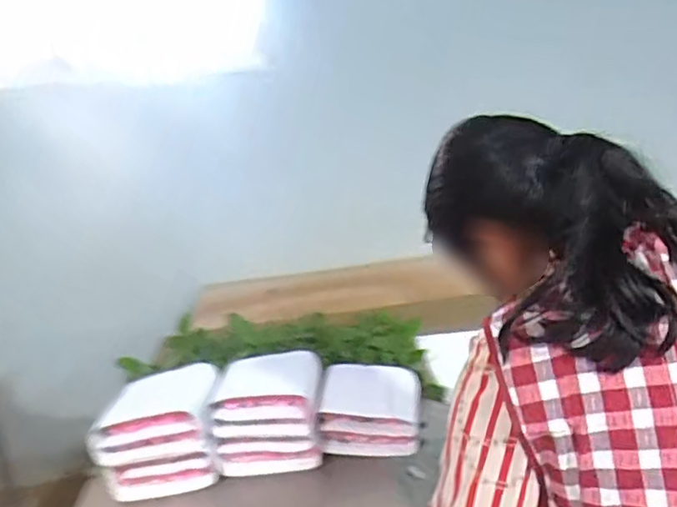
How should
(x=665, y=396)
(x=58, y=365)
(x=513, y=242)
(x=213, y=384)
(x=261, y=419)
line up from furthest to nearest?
(x=58, y=365), (x=213, y=384), (x=261, y=419), (x=513, y=242), (x=665, y=396)

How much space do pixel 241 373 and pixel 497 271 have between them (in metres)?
0.708

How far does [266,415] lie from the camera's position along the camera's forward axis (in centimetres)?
103.2

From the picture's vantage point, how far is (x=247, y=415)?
1.031 meters

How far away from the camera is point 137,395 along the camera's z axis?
1204 mm

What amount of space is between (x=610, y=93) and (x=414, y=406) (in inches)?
32.77

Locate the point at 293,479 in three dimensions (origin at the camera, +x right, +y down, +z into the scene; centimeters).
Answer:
(-7.8, 38.9, 105.0)

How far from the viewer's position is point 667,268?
52.2 cm

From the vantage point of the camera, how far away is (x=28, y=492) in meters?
1.648

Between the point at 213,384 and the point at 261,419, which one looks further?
the point at 213,384

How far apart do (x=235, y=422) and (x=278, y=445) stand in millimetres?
83

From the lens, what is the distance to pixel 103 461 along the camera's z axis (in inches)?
39.94

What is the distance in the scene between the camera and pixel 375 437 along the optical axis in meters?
1.055

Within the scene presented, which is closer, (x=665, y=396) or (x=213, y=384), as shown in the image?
(x=665, y=396)

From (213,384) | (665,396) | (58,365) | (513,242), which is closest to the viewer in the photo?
(665,396)

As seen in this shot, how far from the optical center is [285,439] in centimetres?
104.0

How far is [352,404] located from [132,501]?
17.31 inches

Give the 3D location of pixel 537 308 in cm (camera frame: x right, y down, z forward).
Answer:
(17.6, 4.8, 54.1)

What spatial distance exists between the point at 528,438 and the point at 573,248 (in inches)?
6.82

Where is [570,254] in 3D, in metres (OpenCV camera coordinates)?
(0.207, 0.001, 0.545)

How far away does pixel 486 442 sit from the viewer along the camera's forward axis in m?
0.561

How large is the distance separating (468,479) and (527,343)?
0.150m

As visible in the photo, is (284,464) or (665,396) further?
(284,464)
